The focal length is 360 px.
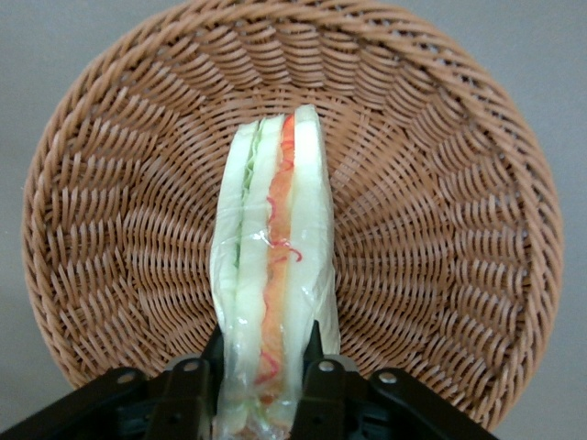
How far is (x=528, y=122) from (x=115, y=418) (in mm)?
253

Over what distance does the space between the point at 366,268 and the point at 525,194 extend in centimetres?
9.7

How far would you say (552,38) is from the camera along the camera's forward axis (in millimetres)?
204

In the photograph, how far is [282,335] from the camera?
0.138m

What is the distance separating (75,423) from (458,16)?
25.7 centimetres

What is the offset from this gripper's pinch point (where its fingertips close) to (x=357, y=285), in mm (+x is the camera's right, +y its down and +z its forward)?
(52, -13, 68)

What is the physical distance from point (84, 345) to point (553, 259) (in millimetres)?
270

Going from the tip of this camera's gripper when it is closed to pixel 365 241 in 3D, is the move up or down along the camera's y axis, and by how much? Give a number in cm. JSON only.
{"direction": "up", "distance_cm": 4.2}

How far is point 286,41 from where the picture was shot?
179mm

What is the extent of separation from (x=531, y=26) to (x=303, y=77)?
0.443 ft

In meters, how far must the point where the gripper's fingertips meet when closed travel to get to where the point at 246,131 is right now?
0.102

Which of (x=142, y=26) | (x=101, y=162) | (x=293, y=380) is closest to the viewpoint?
(x=293, y=380)

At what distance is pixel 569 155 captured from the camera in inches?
8.52

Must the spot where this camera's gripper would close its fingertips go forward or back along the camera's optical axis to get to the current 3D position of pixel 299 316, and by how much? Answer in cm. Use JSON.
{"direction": "back", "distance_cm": 2.3}

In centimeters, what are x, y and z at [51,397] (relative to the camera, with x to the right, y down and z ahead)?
(-19.9, 14.1, 28.8)

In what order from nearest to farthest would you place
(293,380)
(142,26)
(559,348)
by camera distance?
(293,380)
(142,26)
(559,348)

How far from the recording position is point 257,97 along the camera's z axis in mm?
213

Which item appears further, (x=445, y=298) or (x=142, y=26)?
(x=445, y=298)

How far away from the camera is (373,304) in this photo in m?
0.233

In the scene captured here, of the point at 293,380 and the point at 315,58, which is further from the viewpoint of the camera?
the point at 315,58

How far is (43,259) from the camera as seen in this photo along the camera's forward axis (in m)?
0.204

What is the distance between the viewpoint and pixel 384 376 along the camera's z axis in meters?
0.110

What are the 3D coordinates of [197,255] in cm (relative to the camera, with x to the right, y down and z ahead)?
(-6.6, 2.0, 23.8)

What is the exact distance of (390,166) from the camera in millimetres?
212

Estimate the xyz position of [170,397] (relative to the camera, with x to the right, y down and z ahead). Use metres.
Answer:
(-0.035, 0.048, 0.097)

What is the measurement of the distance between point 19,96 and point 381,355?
301 millimetres

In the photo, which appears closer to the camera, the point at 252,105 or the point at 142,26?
the point at 142,26
